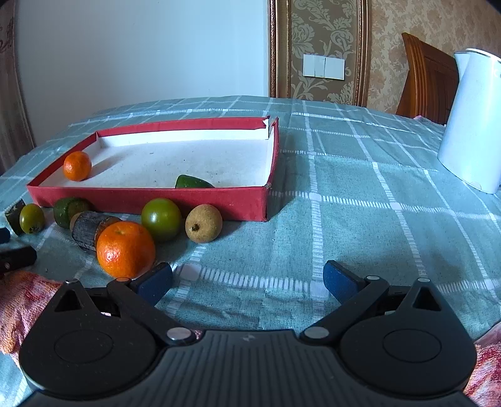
Prompt: If the camera had to face the red tray near (136, 196) squarely, which way would it rotate, left or right?
Response: Left.

Prompt: Would it be a mistake to describe the green fruit near (192, 182) as being to the right of the green cylinder near (69, 211) in this photo?
Response: No.

Prompt: Starting at the green fruit near (192, 182) and applying the offset to the green cylinder near (69, 211) twice, on which side of the green cylinder near (69, 211) do you land, left or right?
Response: Left.

Prompt: If a spotlight crossed the photo starting at the right edge, would it light the red tray near (136, 196) before or after lighting the centre?
Response: After.

